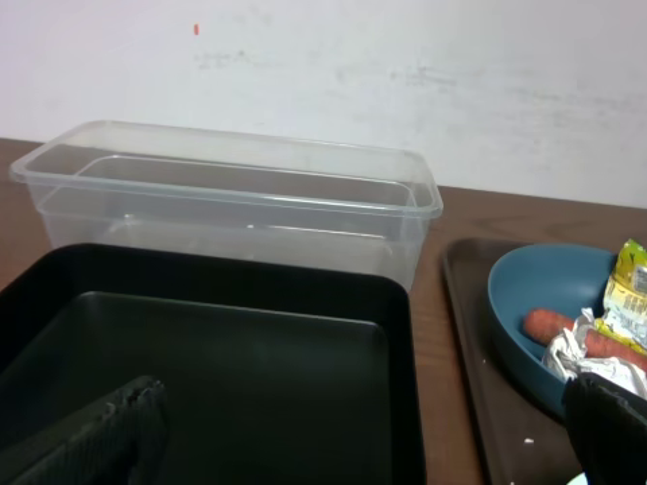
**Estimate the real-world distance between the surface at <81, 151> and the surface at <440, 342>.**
Estimated: 35.7 cm.

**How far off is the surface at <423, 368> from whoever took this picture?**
31.6 cm or so.

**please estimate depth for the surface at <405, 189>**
Roughly 42.9 cm from the viewpoint.

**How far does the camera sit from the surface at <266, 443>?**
25.7 cm.

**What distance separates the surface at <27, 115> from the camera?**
Close to 61.3 cm.

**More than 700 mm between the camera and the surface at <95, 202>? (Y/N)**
N

